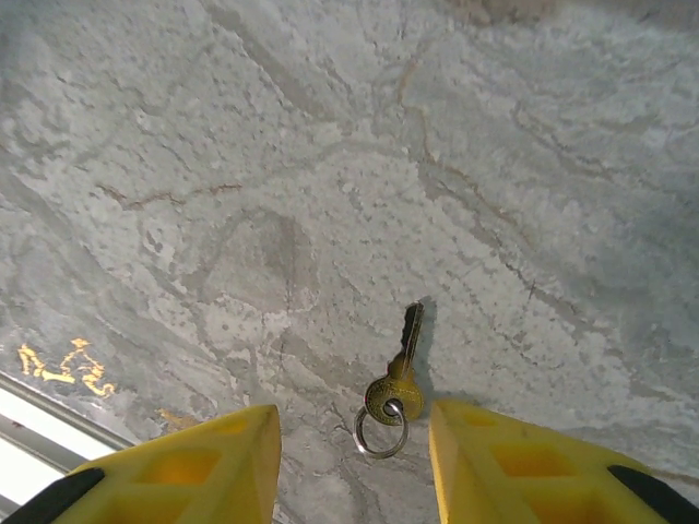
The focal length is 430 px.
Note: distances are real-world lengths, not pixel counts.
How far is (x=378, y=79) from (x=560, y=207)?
0.182 ft

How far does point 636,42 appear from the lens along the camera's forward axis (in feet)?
0.315

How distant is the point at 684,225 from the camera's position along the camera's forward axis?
9.8 centimetres

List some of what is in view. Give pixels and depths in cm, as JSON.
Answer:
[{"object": "tabletop", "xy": [218, 165], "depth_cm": 11.9}, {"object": "key", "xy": [400, 366], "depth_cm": 11.4}]

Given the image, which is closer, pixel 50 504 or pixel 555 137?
pixel 50 504

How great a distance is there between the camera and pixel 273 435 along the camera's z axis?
0.292ft

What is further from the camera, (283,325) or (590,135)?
(283,325)

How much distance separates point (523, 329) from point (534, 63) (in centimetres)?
6.5

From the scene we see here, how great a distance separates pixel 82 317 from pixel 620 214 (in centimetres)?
15.6

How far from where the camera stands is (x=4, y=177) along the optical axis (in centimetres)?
13.4

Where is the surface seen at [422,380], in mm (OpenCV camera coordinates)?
(19, 32, 114)

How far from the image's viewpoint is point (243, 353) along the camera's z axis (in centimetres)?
12.4

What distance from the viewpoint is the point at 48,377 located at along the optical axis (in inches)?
5.50

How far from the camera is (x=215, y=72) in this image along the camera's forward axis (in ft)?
0.383

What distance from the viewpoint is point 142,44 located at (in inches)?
4.73

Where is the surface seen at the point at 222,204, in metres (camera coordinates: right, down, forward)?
(-0.036, -0.016, 0.121)

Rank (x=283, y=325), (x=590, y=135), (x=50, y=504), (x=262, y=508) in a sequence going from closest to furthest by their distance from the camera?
(x=50, y=504)
(x=262, y=508)
(x=590, y=135)
(x=283, y=325)

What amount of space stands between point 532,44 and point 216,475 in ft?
0.365
